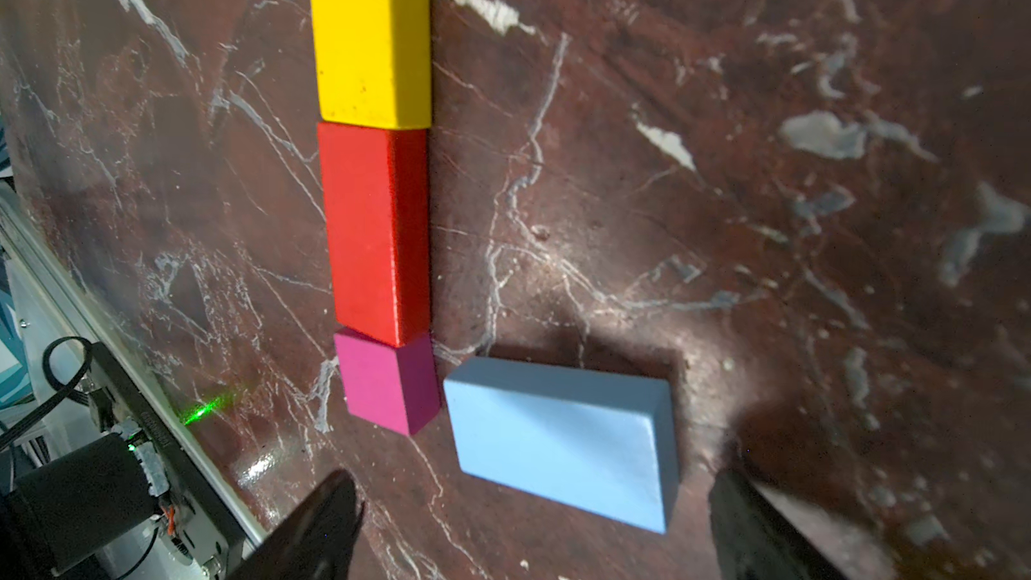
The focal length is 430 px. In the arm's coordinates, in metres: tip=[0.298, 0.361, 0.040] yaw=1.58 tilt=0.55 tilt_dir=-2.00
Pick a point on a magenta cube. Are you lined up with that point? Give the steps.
Magenta cube: at (383, 380)
Where the gripper would land: (561, 451)
Offset right in the image: about -0.062 m
Offset up in the image: about 0.000 m
Image right, in the arm's axes = (cos(yaw), sin(yaw)) = (cos(1.58), sin(1.58)) = (-0.009, 1.000)
Image up, in the arm's axes = (-sin(yaw), cos(yaw)) = (-1.000, -0.009)
Move = offset right * image right + offset up * image up = -0.062 * (-0.009, 1.000) + 0.000 * (-1.000, -0.009) = (0.001, -0.062) m
Target = tip + move = (0.298, 0.361) + (0.001, -0.062) = (0.299, 0.299) m
Length of the move = sqrt(0.001^2 + (-0.062)^2) = 0.062 m
Lined up (within 0.02 m)? 0.062 >= 0.02, so no
